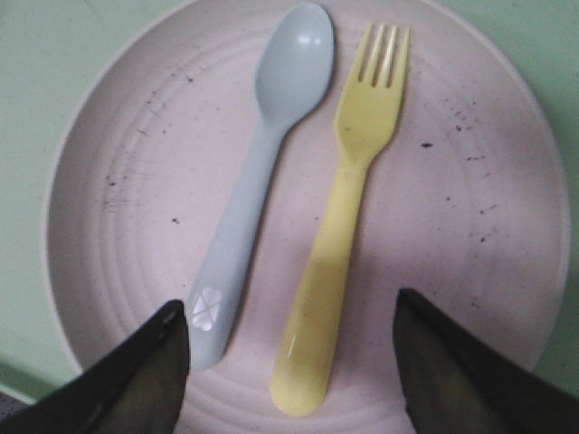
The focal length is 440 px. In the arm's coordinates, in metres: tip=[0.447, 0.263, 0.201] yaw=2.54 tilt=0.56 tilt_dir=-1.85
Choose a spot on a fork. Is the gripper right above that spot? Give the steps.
Fork: at (348, 225)
Spot straight below the gripper: (327, 312)
Offset right in the picture ~ 0.010 m
Offset up in the picture ~ 0.033 m
Picture right, in the arm's axes = (cos(yaw), sin(yaw)) = (cos(2.54), sin(2.54)) = (-0.824, 0.566)
Picture up, in the arm's axes = (-sin(yaw), cos(yaw)) = (-0.566, -0.824)
Move = offset right * picture right + offset up * picture up = 0.010 * (-0.824, 0.566) + 0.033 * (-0.566, -0.824) = (-0.027, -0.022) m
Target = tip + move = (0.447, 0.263) + (-0.027, -0.022) = (0.420, 0.241) m
Distance to move = sqrt((-0.027)**2 + (-0.022)**2) = 0.035 m
Lined up (within 0.02 m)? 0.035 >= 0.02, so no
